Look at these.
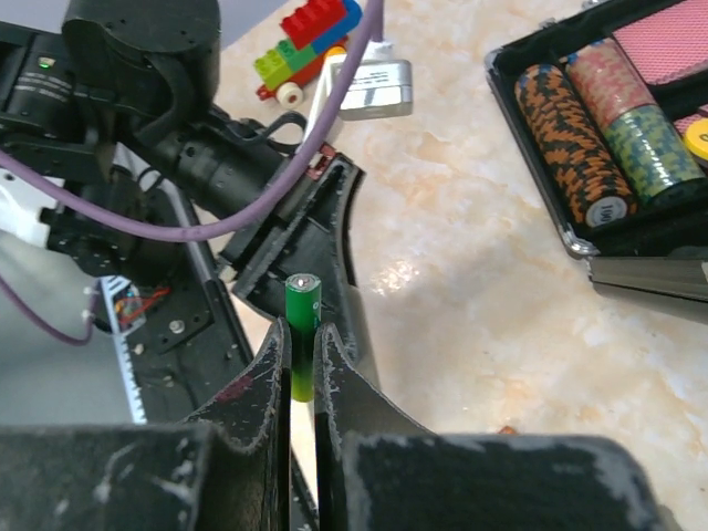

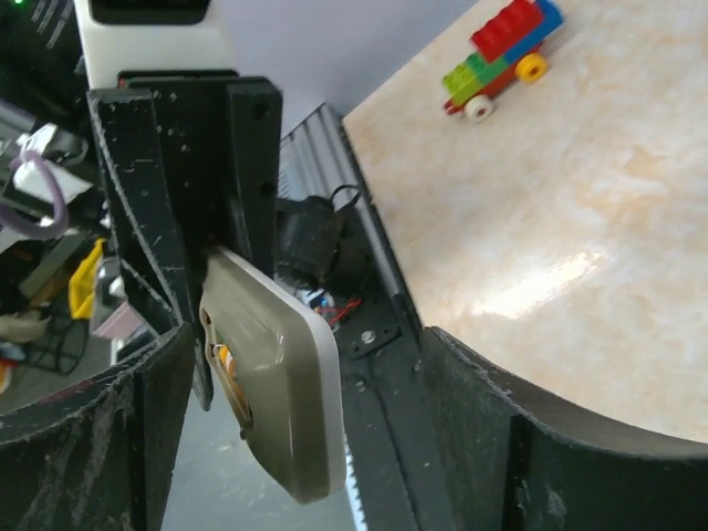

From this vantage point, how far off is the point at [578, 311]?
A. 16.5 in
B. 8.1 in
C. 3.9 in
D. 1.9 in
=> A.
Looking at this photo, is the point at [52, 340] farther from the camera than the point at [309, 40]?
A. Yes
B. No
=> A.
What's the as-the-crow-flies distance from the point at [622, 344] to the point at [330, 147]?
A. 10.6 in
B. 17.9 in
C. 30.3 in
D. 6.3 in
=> B.
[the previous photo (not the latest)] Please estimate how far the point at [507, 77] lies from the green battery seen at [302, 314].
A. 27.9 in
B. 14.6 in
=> B.
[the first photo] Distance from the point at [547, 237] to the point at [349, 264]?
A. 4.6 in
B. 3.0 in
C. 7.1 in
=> C.
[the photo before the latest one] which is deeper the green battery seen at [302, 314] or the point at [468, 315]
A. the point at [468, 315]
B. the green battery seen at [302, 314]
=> A.
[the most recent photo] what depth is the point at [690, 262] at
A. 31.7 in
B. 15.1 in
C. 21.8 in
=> B.
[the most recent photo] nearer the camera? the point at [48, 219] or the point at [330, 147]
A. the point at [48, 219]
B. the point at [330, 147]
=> A.
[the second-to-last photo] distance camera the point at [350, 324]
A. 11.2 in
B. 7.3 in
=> A.
